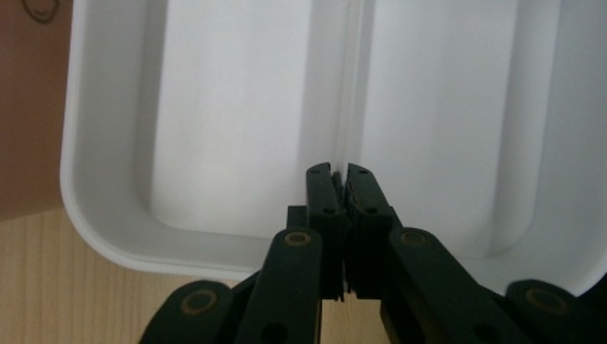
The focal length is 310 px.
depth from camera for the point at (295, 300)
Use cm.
5.5
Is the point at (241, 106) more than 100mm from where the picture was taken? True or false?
true
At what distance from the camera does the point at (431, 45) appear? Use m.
0.185
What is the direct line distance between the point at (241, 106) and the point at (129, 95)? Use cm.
6.2
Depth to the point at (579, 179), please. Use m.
0.164
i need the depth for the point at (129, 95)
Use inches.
6.8
